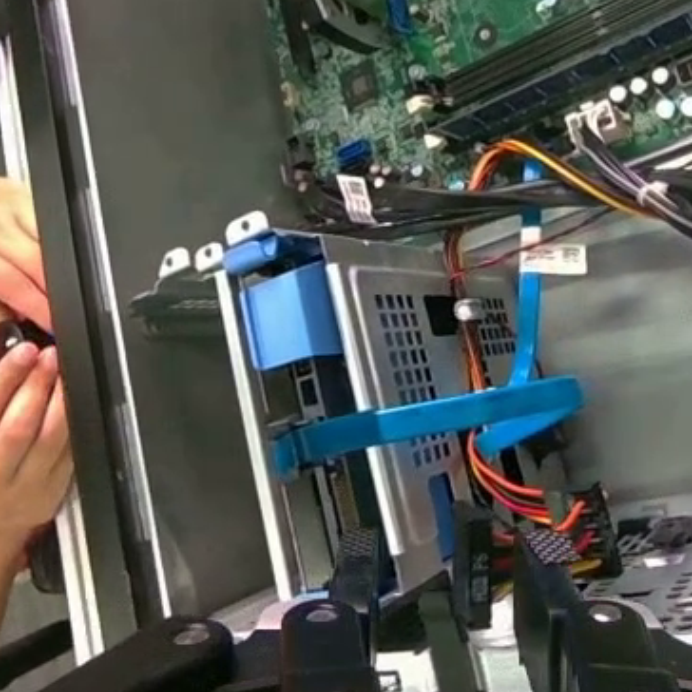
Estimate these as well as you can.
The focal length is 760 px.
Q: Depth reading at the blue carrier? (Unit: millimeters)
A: 226
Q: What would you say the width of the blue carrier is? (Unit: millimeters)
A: 27
